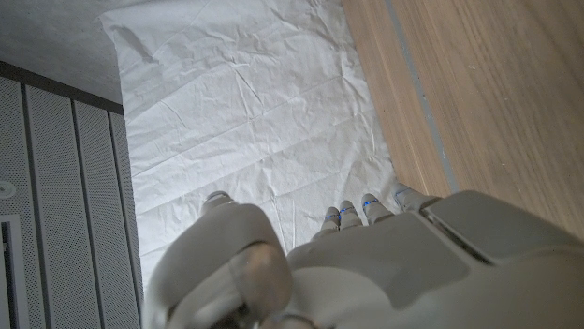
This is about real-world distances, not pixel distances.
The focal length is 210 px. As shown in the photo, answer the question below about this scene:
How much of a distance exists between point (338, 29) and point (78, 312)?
5.249 ft

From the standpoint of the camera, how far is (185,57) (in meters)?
0.738

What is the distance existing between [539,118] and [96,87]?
187.9cm

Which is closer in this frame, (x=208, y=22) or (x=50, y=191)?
(x=208, y=22)

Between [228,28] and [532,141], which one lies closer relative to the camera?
[532,141]

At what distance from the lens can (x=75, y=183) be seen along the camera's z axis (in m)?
1.154

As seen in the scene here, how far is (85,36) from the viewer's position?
1027mm

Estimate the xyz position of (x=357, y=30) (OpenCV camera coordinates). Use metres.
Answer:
(0.160, -0.297, 0.516)

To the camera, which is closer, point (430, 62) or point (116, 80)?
point (430, 62)

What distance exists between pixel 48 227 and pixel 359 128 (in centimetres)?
147.3

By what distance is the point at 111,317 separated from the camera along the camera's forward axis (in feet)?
3.622

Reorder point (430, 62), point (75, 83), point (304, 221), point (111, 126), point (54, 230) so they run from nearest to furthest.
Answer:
point (430, 62) < point (304, 221) < point (54, 230) < point (75, 83) < point (111, 126)

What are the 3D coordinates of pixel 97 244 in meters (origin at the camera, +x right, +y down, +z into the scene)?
(-1.083, 0.411, 1.154)

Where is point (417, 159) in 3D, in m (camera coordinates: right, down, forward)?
(0.218, -0.007, 0.357)

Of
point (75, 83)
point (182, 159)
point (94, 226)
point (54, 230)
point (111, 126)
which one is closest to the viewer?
point (182, 159)

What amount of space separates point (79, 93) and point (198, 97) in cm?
119.8

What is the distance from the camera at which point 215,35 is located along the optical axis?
0.709 meters

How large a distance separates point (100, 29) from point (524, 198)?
1498 mm

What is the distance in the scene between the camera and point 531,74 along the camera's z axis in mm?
135

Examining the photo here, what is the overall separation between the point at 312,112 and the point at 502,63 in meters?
0.453

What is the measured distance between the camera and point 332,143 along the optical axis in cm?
56.7

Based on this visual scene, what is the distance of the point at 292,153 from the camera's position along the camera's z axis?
0.591 meters

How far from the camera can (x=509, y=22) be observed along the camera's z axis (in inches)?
5.55
